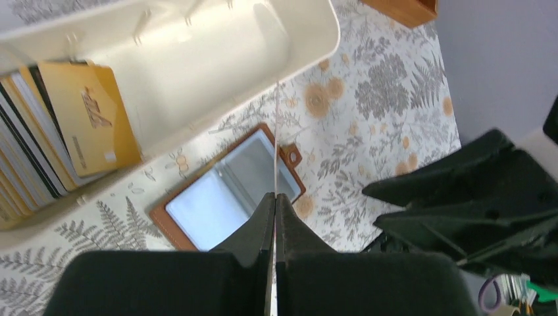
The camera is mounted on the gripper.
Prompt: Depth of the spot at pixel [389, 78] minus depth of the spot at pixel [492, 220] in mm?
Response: 273 mm.

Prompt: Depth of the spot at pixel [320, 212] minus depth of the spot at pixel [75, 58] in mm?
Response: 156 mm.

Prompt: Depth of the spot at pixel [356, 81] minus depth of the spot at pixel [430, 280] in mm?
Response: 395 mm.

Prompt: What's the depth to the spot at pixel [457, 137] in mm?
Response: 608 mm.

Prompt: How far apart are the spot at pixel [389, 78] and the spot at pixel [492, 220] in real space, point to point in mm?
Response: 330 mm.

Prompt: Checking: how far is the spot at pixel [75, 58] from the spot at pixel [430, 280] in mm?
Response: 282 mm.

